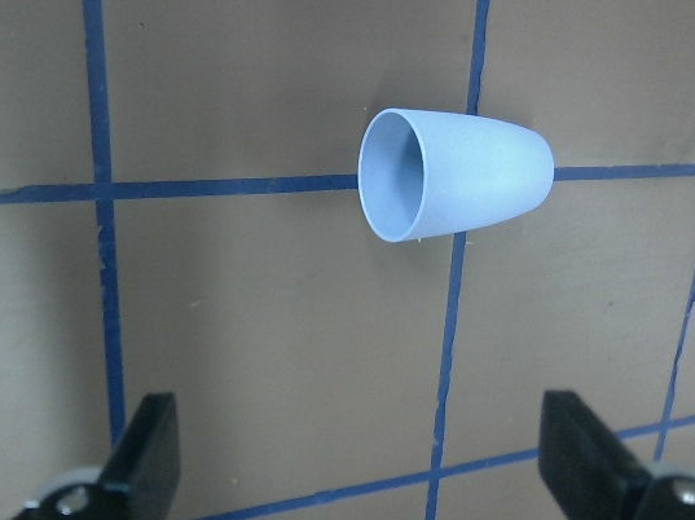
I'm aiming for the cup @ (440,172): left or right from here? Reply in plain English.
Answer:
I'm going with right.
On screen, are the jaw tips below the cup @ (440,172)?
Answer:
Yes.
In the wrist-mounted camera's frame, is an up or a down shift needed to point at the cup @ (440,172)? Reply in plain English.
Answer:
Move the hand up.
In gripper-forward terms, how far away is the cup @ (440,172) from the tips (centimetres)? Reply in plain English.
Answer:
Around 19.0 cm to go.
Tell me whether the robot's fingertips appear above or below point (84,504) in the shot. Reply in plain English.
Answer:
In the shot, the robot's fingertips are above point (84,504).
